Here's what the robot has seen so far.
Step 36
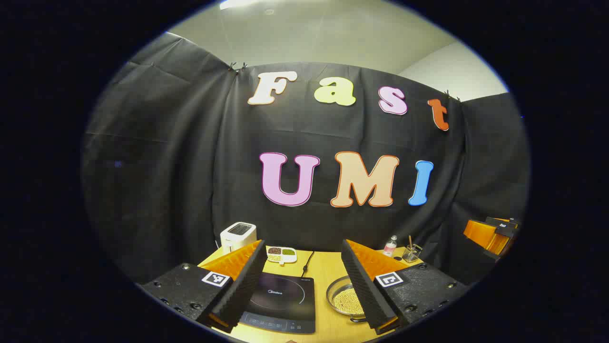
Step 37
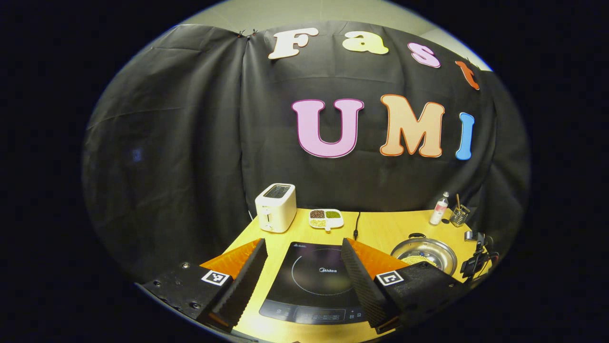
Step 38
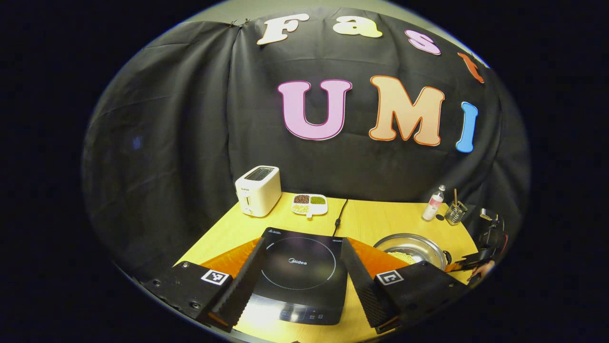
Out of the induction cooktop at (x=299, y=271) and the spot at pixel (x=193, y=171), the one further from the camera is the spot at pixel (x=193, y=171).
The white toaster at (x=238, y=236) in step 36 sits 57cm from the camera.
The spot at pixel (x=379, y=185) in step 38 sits 64cm from the camera.
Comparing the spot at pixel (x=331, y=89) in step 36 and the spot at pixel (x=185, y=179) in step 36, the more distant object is the spot at pixel (x=331, y=89) in step 36.
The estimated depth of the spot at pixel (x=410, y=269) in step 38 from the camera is 6cm.
